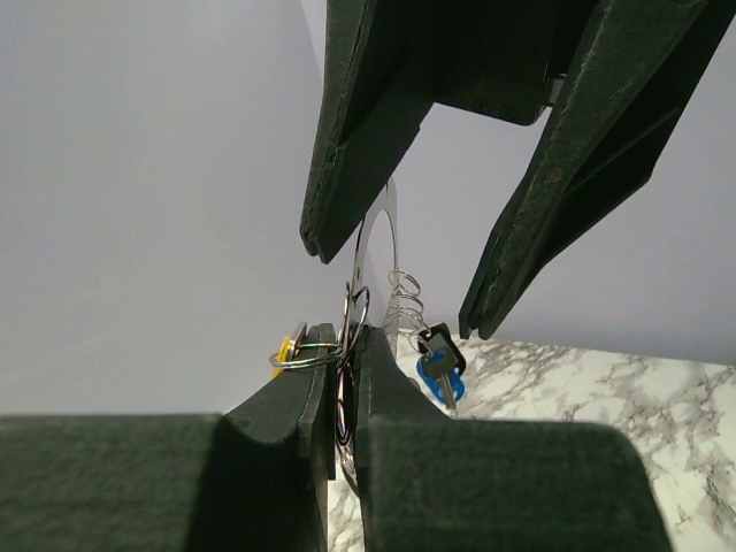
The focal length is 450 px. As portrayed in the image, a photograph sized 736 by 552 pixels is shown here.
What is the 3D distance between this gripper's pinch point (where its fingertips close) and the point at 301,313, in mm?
770

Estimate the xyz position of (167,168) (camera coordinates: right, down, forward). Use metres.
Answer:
(-0.325, -0.180, 0.712)

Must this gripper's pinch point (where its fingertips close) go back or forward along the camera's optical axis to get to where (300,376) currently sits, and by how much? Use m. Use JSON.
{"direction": "back", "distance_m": 0.051}

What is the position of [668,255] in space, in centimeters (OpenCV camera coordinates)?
(42.5, -3.7, 63.8)

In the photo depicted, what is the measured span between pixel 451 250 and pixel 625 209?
0.319 meters

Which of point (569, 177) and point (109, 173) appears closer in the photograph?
point (569, 177)

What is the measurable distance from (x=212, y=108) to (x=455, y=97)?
71.5 cm

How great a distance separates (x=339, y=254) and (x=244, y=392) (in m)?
0.345

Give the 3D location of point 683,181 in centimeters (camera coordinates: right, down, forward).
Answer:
(41.5, -13.4, 59.3)

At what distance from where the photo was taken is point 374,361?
0.109 meters

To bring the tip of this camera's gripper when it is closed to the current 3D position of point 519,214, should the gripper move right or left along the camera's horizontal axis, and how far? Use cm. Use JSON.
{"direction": "right", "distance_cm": 3.9}

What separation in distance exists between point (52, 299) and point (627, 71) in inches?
28.19

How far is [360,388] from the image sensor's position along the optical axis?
0.303 ft

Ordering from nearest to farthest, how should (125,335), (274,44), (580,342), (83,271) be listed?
1. (83,271)
2. (125,335)
3. (580,342)
4. (274,44)

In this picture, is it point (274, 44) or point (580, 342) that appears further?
point (274, 44)

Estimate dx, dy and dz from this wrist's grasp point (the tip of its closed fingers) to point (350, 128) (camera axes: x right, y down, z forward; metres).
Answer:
(0.001, -0.059, -0.030)

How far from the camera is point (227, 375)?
0.793 metres

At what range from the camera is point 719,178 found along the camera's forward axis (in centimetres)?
56.7

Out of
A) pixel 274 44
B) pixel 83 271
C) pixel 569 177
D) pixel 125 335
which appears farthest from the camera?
pixel 274 44

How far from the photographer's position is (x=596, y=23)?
0.088 metres

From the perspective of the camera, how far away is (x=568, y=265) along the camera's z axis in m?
0.740

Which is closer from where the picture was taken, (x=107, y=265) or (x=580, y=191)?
(x=580, y=191)

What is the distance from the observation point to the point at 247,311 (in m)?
0.819

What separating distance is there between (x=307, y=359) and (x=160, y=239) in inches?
26.82

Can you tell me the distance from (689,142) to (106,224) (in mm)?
806

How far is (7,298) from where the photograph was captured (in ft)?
1.886

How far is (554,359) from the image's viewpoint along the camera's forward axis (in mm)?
733
